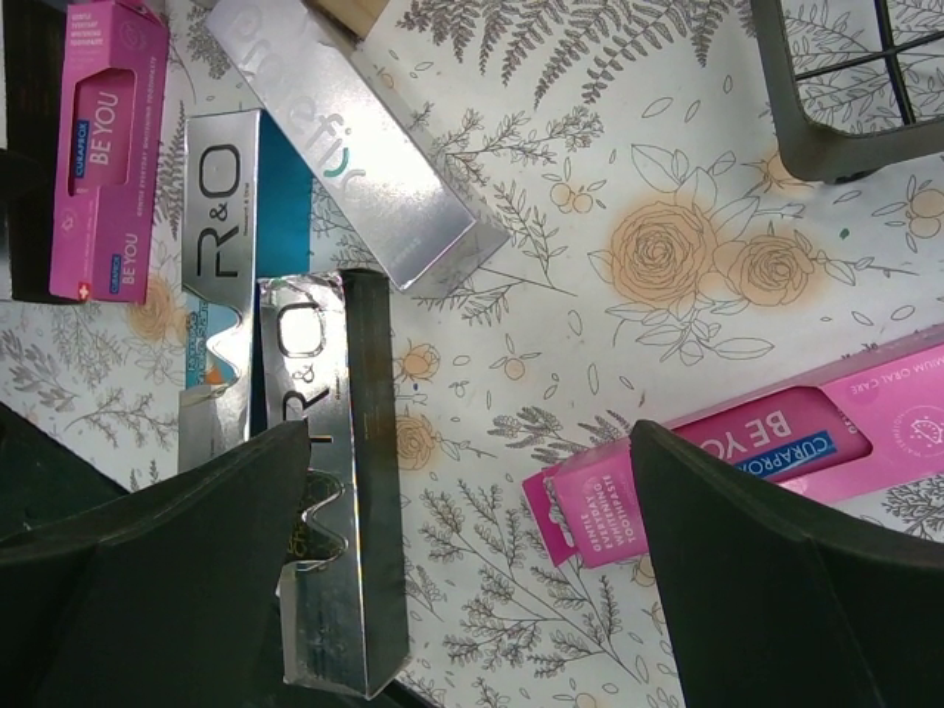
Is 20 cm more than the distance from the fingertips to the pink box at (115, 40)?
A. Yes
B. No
B
